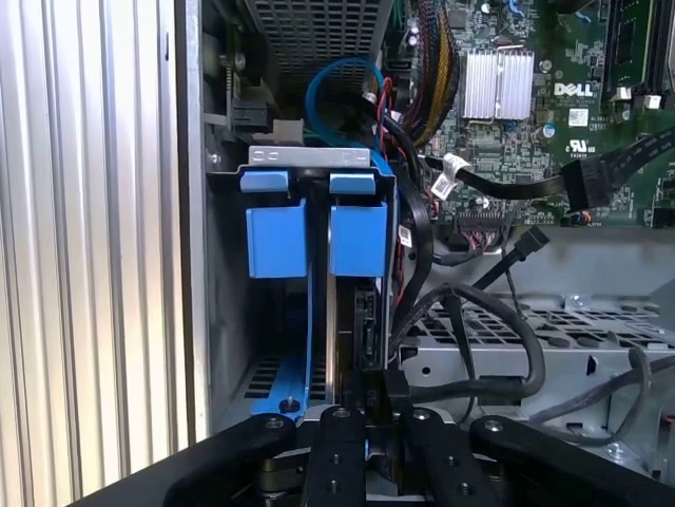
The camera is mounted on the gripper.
From the look of it, the point at x=649, y=19 is 24.3 cm from the camera.
The point at x=2, y=400 and the point at x=364, y=399 sit about 32.5 cm from each other.
Measured from the camera, the closer of the point at x=479, y=63 and the point at x=386, y=147 is the point at x=386, y=147.
The distance of the point at x=479, y=63 from the point at x=544, y=37 is about 4.9 cm.
Seen from the camera, the point at x=638, y=412 lies at a depth of 17.1 cm.
Ranking the point at x=364, y=399 and the point at x=544, y=37 by depth, the farther comes out as the point at x=544, y=37.
